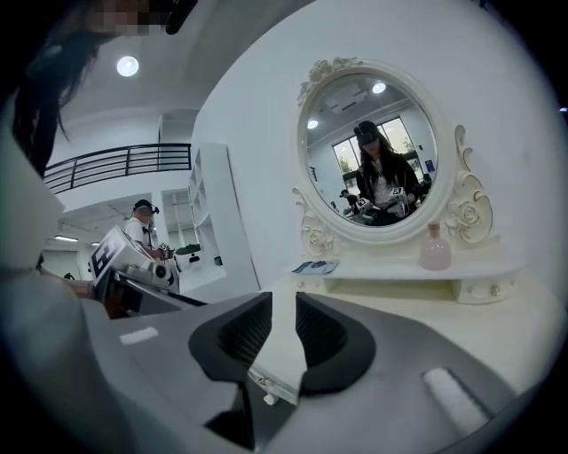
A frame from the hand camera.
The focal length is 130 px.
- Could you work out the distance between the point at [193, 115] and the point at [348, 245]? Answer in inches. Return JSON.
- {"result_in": 206.5}
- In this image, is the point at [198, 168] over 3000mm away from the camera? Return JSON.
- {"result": false}
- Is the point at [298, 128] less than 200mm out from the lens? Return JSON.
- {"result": false}
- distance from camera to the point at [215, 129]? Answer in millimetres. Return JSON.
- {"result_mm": 1310}
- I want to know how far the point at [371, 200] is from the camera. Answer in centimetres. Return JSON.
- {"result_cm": 39.8}
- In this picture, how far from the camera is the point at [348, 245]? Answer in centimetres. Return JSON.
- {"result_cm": 44.2}
